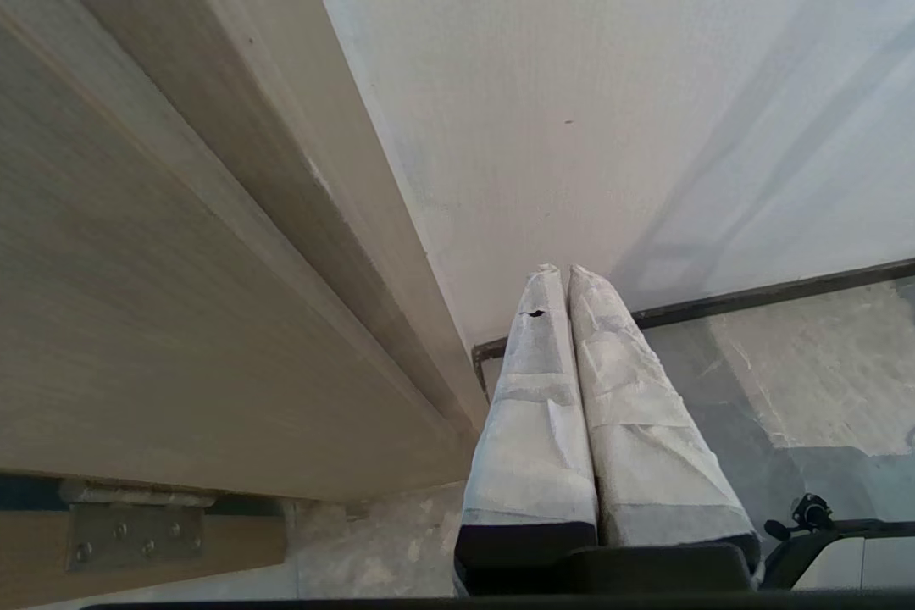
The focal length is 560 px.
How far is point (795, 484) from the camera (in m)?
0.693
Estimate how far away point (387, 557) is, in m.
0.670
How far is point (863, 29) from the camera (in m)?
0.326
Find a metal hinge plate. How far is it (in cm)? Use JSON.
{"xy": [122, 535], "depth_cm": 38.1}
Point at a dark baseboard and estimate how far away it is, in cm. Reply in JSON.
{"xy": [811, 286], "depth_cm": 76.8}
